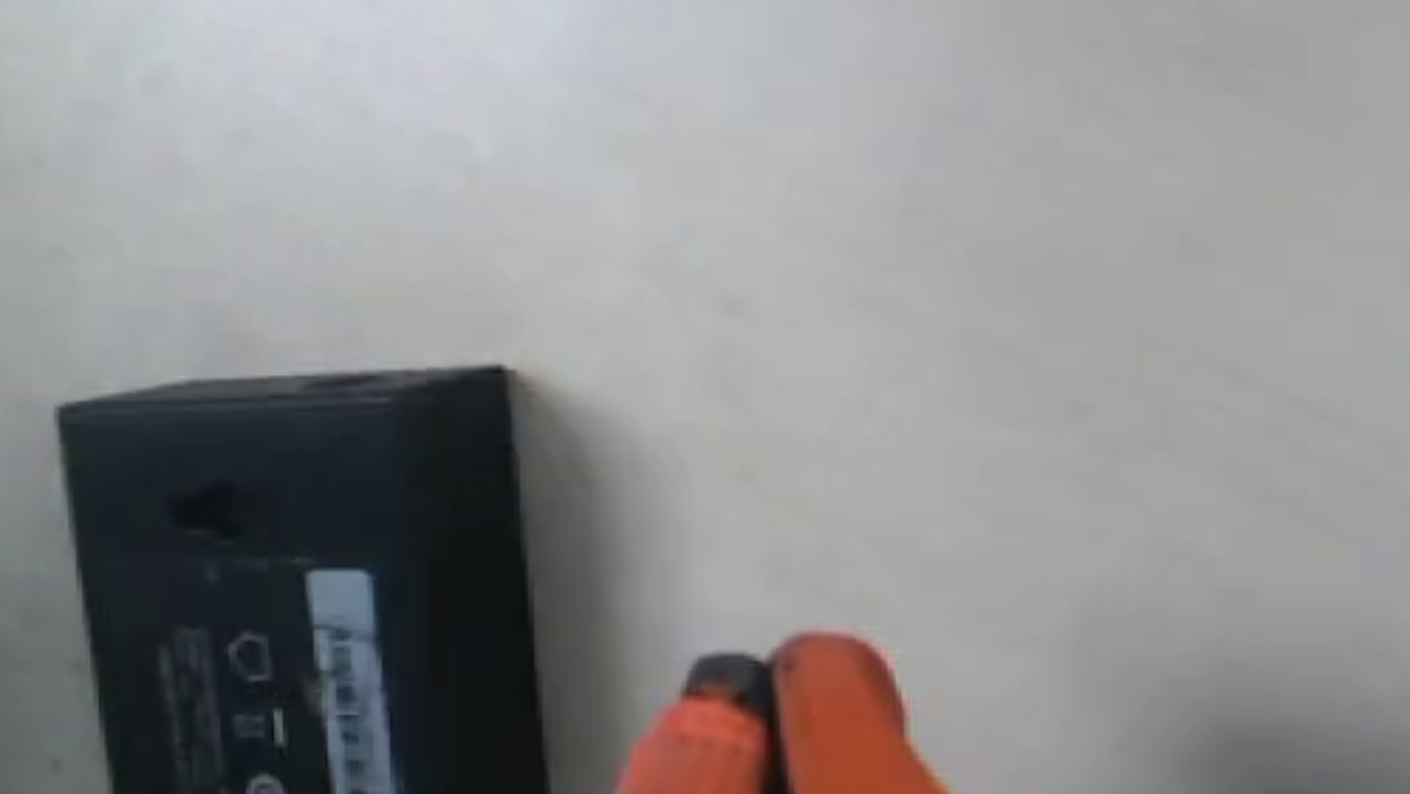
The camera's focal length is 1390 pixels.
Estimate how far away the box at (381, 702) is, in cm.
16.5
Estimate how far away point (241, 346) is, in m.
0.182
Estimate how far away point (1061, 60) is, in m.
0.136
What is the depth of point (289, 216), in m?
0.176
